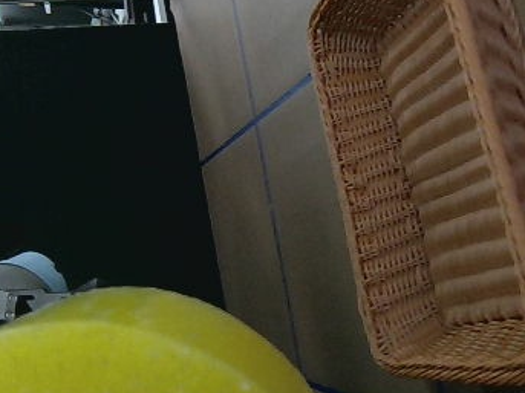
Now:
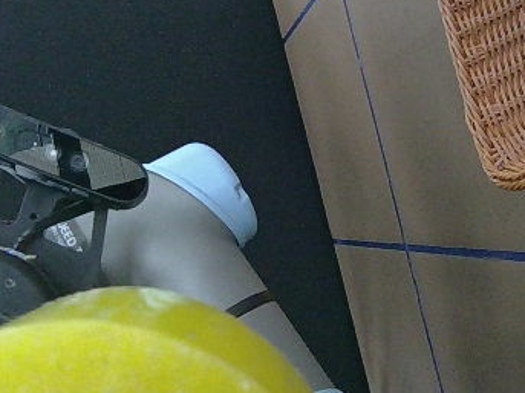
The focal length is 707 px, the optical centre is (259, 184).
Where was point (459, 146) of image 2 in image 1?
[354, 306]
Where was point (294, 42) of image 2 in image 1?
[211, 169]
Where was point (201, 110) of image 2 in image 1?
[118, 223]
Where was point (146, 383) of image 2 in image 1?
moved
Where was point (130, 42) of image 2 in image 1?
[55, 152]
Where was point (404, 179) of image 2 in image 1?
[305, 320]
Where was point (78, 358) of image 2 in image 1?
moved
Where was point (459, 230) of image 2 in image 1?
[350, 378]
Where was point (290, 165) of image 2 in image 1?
[199, 281]
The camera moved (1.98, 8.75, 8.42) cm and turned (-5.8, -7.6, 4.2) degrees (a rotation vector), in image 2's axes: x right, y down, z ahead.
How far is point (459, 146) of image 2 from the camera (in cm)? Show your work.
In image 1: (354, 306)
Lens distortion: small
Without the rotation = (354, 306) rotated by (5.8, 7.6, -4.2) degrees = (456, 225)
Shift in y = 225 − 146 = 79 px
Pixels from centre = 225 − 184 = 41 px
Depth = (focal length × move down − pixels from centre × move ahead) ÷ shift = (707 × 8.75 − 41 × 8.42) ÷ 79 = (6186.25 − 345.22) ÷ 79 = 5841.03 ÷ 79 = 73.9 cm
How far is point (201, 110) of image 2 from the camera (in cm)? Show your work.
In image 1: (118, 223)
Lens distortion: small
Without the rotation = (118, 223) rotated by (5.8, 7.6, -4.2) degrees = (214, 158)
Shift in y = 158 − 110 = 48 px
Pixels from centre = 158 − 184 = -26 px
Depth = (focal length × move down − pixels from centre × move ahead) ÷ shift = (707 × 8.75 − (-26) × 8.42) ÷ 48 = (6186.25 − (-218.92)) ÷ 48 = 6405.17 ÷ 48 = 133.4 cm
